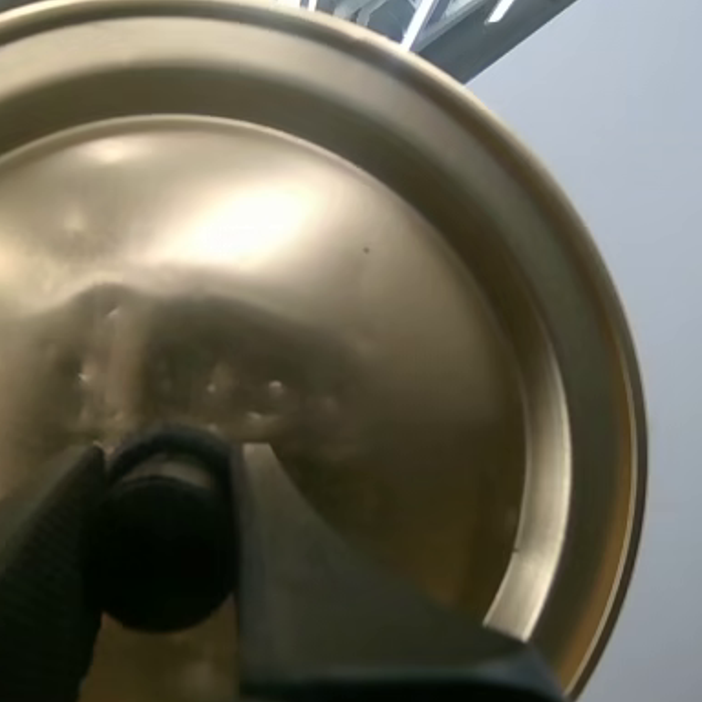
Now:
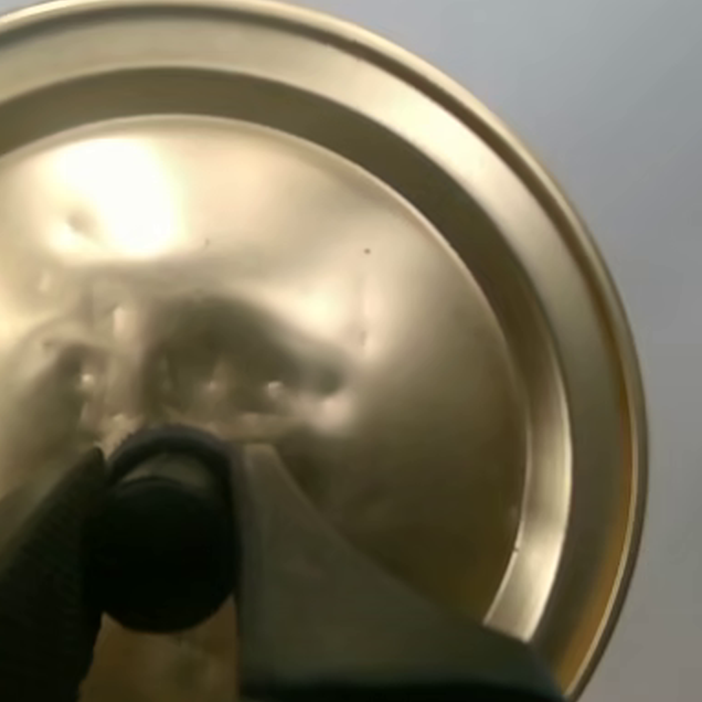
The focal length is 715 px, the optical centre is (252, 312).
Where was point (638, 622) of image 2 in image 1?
out of view
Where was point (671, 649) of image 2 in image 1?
out of view
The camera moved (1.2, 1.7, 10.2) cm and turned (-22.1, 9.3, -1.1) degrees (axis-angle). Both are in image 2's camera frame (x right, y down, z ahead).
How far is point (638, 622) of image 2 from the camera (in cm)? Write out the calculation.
Match in image 1: out of view, so can't triangulate
Depth ≈ 50.6 cm
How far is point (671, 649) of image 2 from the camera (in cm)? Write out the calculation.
Match in image 1: out of view, so can't triangulate
Depth ≈ 52.0 cm
